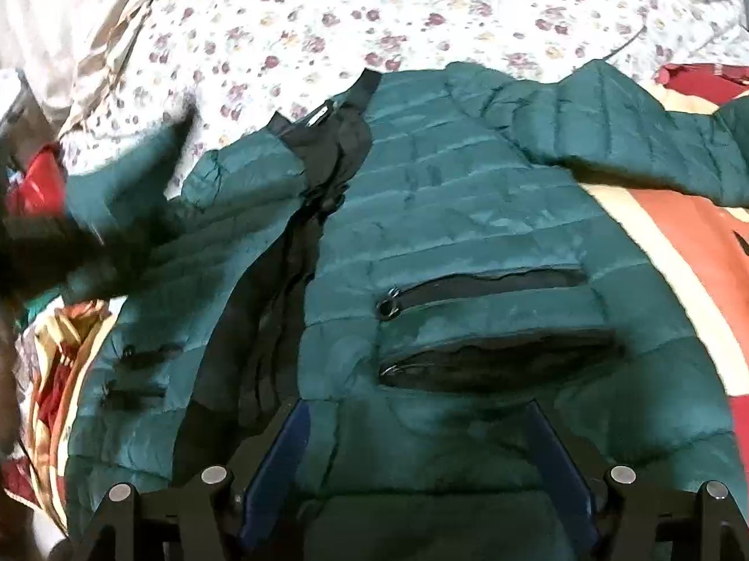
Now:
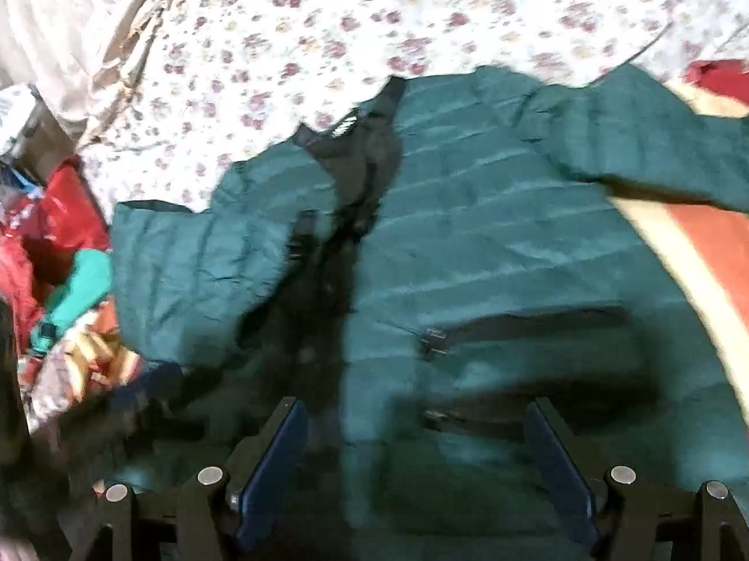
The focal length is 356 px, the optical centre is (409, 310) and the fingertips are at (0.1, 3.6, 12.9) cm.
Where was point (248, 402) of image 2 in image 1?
[206, 362]
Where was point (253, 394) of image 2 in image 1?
[213, 356]
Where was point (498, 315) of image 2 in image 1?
[457, 276]
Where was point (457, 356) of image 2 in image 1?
[414, 314]
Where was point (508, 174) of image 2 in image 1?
[475, 158]
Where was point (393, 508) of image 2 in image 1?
[350, 467]
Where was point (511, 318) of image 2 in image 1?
[470, 278]
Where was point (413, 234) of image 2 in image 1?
[379, 210]
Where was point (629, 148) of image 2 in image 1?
[595, 133]
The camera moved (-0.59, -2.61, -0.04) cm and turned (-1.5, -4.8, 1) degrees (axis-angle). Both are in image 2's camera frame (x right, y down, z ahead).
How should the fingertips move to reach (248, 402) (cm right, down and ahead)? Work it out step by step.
Same point in image 1: (206, 362)
Lens distortion: large, but it mostly cancels out here
Corrected for the turn = (206, 362) rotated by (1.5, 4.8, -1) degrees = (245, 354)
Disparity in y = 354 - 402 = -48 px
Pixels from centre = 354 - 310 = 44 px
Depth = (focal length · move down - pixels from centre · move ahead) / disparity = (356 · (-2.61) - 44 · (-0.04)) / (-48) = (-929.16 - (-1.76)) / (-48) = -927.4 / (-48) = 19.3 cm
Right of the camera ≈ -9.7 cm
Down from the camera ≈ 5.5 cm
Offset = (right, down, depth) - fingertips = (-9.7, 5.5, 19.3) - (0.1, 3.6, 12.9) = (-9.8, 1.9, 6.4) cm
If I closed now, would that point be between the fingertips? no
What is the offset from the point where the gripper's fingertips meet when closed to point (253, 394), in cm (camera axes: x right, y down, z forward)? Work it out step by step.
Same point in image 1: (213, 356)
Lens distortion: large, but it mostly cancels out here
Corrected for the turn = (213, 356) rotated by (1.5, 4.8, -1) degrees = (251, 348)
Disparity in y = 348 - 394 = -46 px
Pixels from centre = 348 - 310 = 38 px
Depth = (focal length · move down - pixels from centre · move ahead) / disparity = (356 · (-2.61) - 38 · (-0.04)) / (-46) = (-929.16 - (-1.52)) / (-46) = -927.64 / (-46) = 20.2 cm
Right of the camera ≈ -9.7 cm
Down from the camera ≈ 5.2 cm
Offset = (right, down, depth) - fingertips = (-9.7, 5.2, 20.2) - (0.1, 3.6, 12.9) = (-9.8, 1.6, 7.3) cm
If I closed now, would that point be between the fingertips? no
